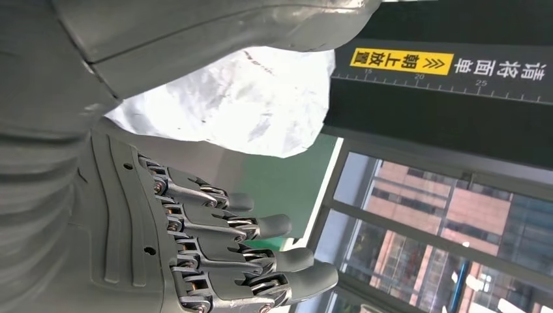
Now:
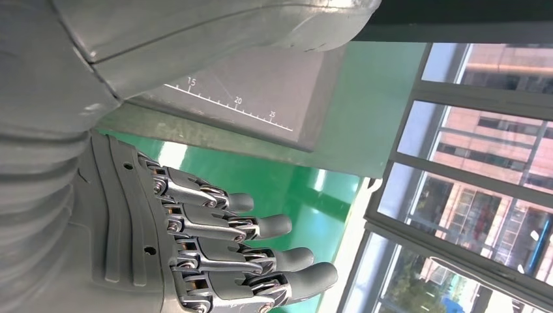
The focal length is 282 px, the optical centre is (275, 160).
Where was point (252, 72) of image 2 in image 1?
[147, 155]
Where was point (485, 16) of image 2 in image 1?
[361, 121]
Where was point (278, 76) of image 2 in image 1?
[180, 157]
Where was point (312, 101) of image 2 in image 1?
[220, 176]
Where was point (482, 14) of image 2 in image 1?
[359, 119]
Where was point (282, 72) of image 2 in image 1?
[184, 153]
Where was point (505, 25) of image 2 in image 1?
[376, 132]
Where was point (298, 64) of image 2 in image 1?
[204, 144]
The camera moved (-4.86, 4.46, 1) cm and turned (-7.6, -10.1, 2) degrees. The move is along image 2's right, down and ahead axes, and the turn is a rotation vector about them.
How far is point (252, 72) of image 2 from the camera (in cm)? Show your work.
Match in image 1: (147, 155)
Lens distortion: small
Corrected for the turn = (147, 155) rotated by (7.6, 10.1, -2) degrees = (201, 122)
Shift in x = 201 - 252 = -51 px
Pixels from centre = 201 - 275 = -74 px
Depth = (focal length * move right - pixels from centre * move ahead) / shift = (282 * (-4.86) - (-74) * 1) / (-51) = (-1370.52 - (-74)) / (-51) = -1296.52 / (-51) = 25.4 cm
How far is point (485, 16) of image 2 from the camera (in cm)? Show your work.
Match in image 1: (361, 121)
Lens distortion: small
Corrected for the turn = (361, 121) rotated by (7.6, 10.1, -2) degrees = (420, 73)
Shift in x = 420 - 485 = -65 px
Pixels from centre = 420 - 275 = 145 px
Depth = (focal length * move right - pixels from centre * move ahead) / shift = (282 * (-4.86) - 145 * 1) / (-65) = (-1370.52 - 145) / (-65) = -1515.52 / (-65) = 23.3 cm
